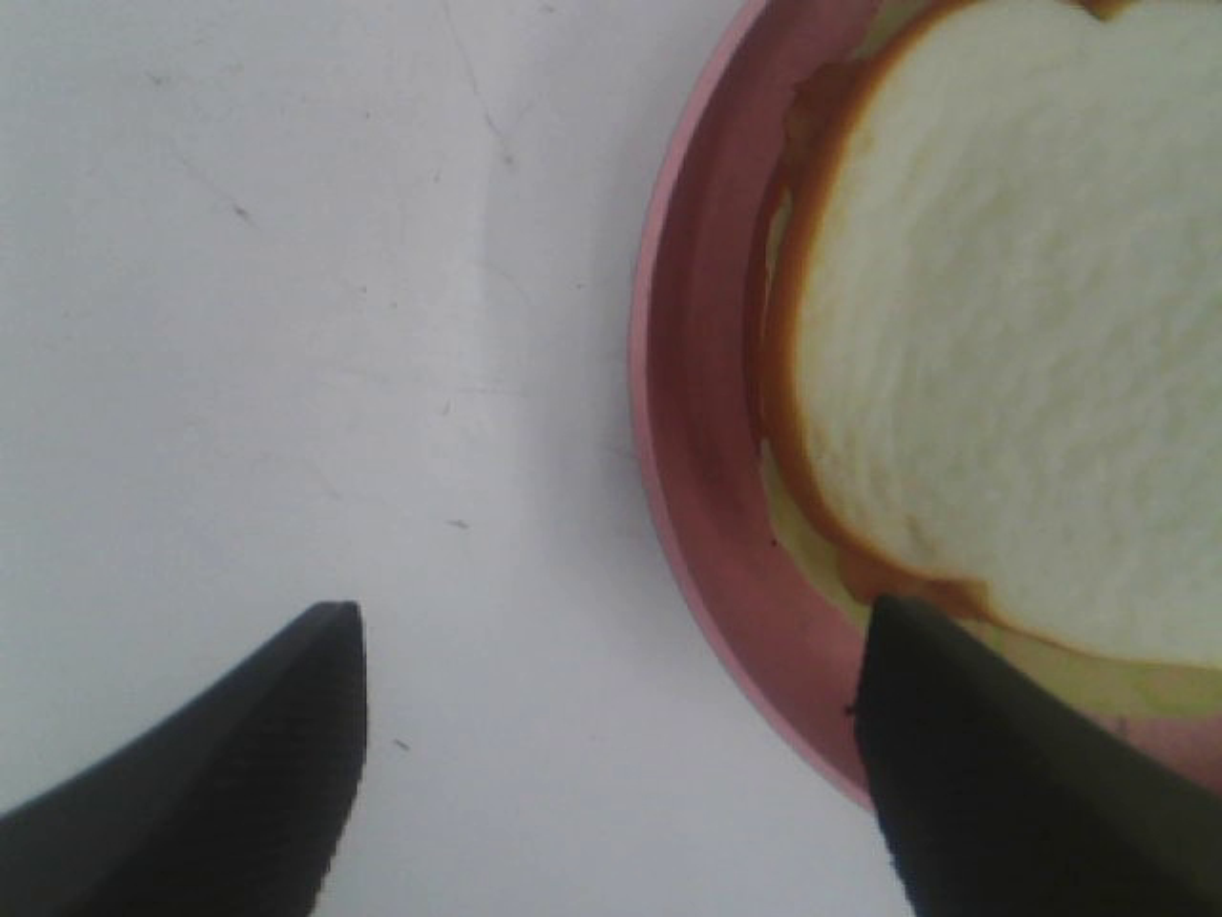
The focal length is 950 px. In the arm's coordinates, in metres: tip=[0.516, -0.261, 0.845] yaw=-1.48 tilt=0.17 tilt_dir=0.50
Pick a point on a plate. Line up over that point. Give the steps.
Plate: pixel (695, 478)
Going straight down, the gripper lands at: (630, 472)
Error right in the image ≈ 0.013 m
Error up in the image ≈ 0.004 m
Image right, in the arm's axes = (cos(yaw), sin(yaw)) = (cos(-1.48), sin(-1.48)) = (0.091, -0.996)
Image up, in the arm's axes = (-sin(yaw), cos(yaw)) = (0.996, 0.091)
Move = error right × image right + error up × image up = 0.013 × (0.091, -0.996) + 0.004 × (0.996, 0.091) = (0.005, -0.013) m
Target = tip + move = (0.516, -0.261) + (0.005, -0.013) = (0.521, -0.274) m
Length of the move = √(0.005² + (-0.013)²) = 0.014 m
Lined up already (within 0.02 m)? 0.014 < 0.02, so yes
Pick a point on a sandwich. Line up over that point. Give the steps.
Sandwich: pixel (1032, 325)
Going straight down, the gripper lands at: (630, 472)
Error right in the image ≈ 0.064 m
Error up in the image ≈ 0.040 m
Image right, in the arm's axes = (cos(yaw), sin(yaw)) = (cos(-1.48), sin(-1.48)) = (0.091, -0.996)
Image up, in the arm's axes = (-sin(yaw), cos(yaw)) = (0.996, 0.091)
Move = error right × image right + error up × image up = 0.064 × (0.091, -0.996) + 0.040 × (0.996, 0.091) = (0.046, -0.060) m
Target = tip + move = (0.516, -0.261) + (0.046, -0.060) = (0.562, -0.321) m
Length of the move = √(0.046² + (-0.060)²) = 0.076 m
Lined up already (within 0.02 m)? 0.076 ≥ 0.02, so no
